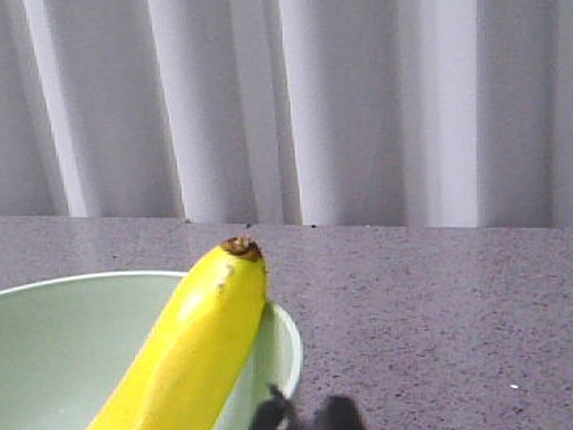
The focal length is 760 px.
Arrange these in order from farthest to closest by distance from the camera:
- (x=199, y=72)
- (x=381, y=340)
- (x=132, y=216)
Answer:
1. (x=132, y=216)
2. (x=199, y=72)
3. (x=381, y=340)

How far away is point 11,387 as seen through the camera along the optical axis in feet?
1.160

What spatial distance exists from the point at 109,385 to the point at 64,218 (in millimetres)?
474

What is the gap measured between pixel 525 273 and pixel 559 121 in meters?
0.153

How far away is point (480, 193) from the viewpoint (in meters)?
0.644

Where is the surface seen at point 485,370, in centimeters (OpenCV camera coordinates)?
(11.3, 8.8, 42.9)

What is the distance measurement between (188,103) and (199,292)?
0.445 meters

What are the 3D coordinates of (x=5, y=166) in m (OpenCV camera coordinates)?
(-0.310, -0.053, 0.848)

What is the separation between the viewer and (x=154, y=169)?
0.785 metres

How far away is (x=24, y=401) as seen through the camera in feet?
1.160

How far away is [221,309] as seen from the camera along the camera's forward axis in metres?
0.296

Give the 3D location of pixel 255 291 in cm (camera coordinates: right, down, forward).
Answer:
(-1.2, 3.1, 30.3)

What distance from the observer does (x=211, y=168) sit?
0.740 metres

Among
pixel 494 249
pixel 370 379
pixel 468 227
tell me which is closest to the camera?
pixel 370 379

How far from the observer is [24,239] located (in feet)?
2.459

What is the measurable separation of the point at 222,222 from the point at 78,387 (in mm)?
404

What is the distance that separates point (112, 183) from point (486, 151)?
0.384 metres

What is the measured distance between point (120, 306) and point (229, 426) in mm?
86

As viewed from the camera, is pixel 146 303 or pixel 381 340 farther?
pixel 381 340

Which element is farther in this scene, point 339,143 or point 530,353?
point 339,143

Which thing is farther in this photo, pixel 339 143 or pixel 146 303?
pixel 339 143

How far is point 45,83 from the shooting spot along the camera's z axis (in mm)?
762

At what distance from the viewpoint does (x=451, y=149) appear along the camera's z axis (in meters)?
0.649
